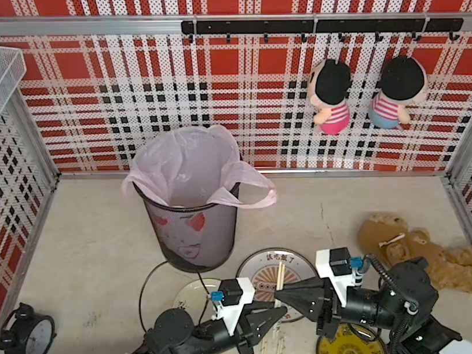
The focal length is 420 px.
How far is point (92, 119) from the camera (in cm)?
113.7
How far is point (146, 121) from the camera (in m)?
1.156
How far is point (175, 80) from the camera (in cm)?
105.4
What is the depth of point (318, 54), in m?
1.000
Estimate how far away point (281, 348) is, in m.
0.904
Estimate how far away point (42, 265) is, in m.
1.073
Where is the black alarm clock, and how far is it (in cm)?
(26, 335), 82.5 cm
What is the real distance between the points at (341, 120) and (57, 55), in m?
0.686
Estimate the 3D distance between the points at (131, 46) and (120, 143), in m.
0.308
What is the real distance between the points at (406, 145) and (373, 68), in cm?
29.3
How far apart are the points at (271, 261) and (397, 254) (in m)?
0.289
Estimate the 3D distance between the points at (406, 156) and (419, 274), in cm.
73.7
